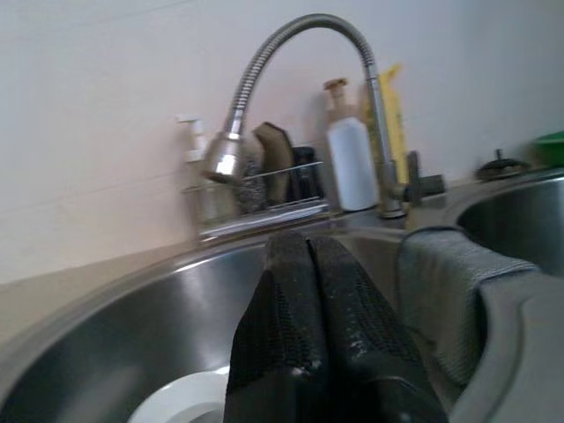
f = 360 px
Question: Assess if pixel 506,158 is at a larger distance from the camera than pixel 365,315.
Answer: Yes

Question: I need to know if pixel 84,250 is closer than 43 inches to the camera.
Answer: Yes

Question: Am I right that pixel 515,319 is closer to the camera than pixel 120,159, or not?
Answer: Yes

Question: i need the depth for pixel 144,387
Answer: About 15.1 inches

